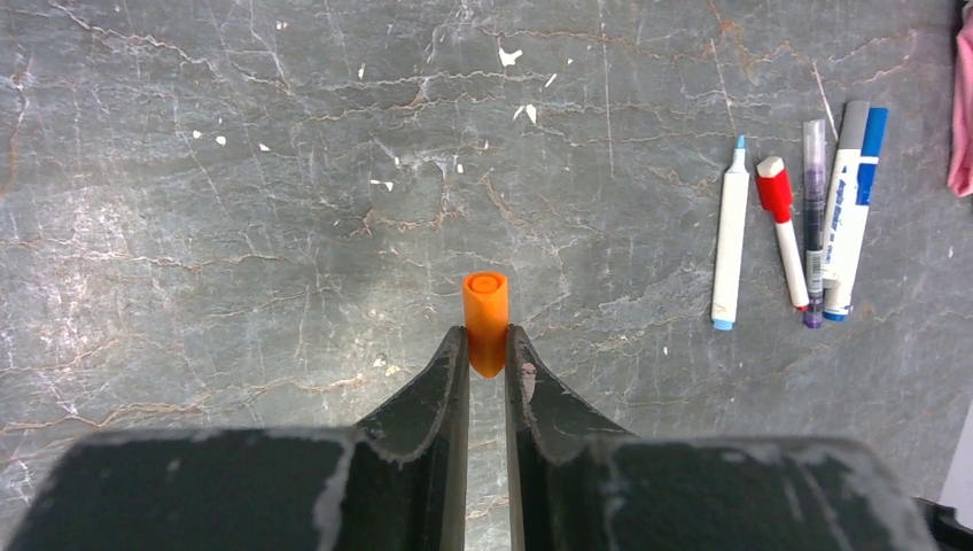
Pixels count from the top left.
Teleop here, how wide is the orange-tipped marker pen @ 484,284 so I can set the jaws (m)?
0.012 metres
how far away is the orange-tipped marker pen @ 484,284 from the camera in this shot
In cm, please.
13.1 centimetres
